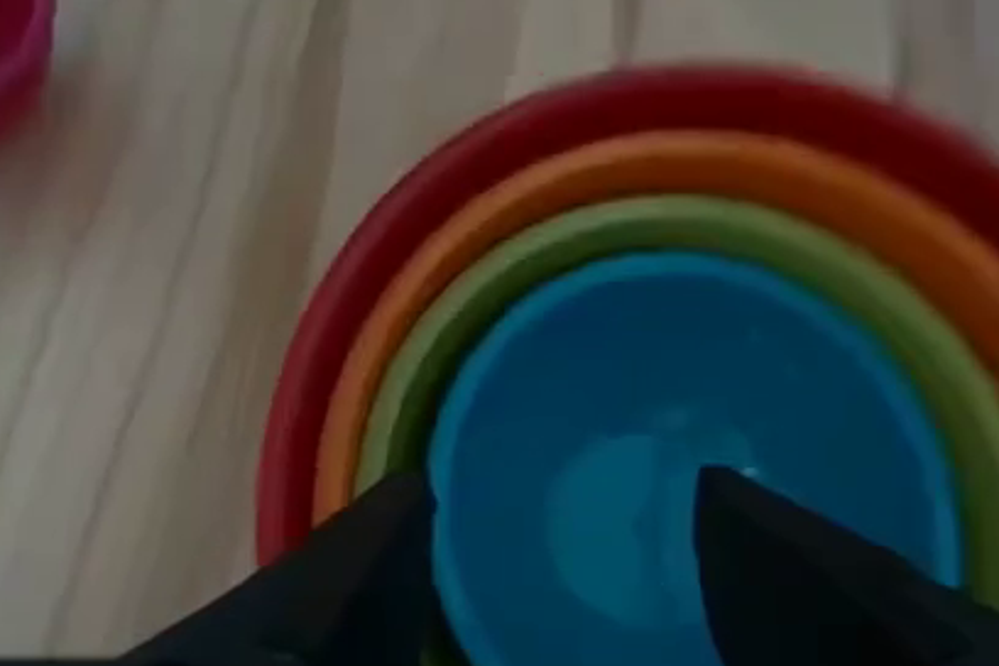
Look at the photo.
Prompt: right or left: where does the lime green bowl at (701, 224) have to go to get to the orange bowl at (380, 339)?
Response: left

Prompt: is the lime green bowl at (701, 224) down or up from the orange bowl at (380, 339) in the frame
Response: up

